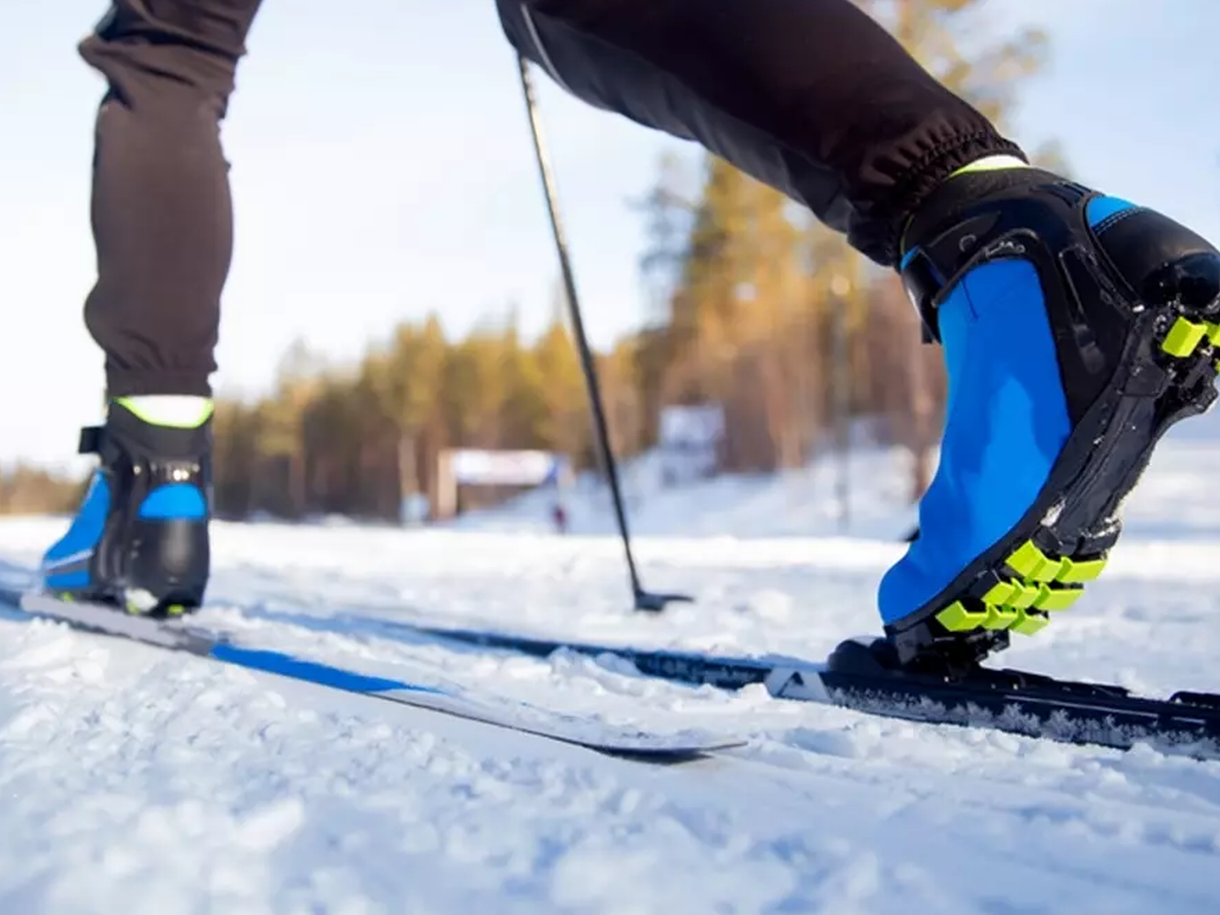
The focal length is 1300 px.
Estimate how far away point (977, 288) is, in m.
0.753
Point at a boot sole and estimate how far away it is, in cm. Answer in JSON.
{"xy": [1094, 479], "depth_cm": 71.0}
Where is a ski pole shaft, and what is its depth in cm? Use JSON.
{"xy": [583, 350], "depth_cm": 152.8}
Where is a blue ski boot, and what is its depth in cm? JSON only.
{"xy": [1044, 396], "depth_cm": 71.7}
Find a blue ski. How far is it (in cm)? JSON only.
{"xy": [328, 672], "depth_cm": 84.8}
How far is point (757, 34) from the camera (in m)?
0.822
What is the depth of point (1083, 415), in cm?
70.5
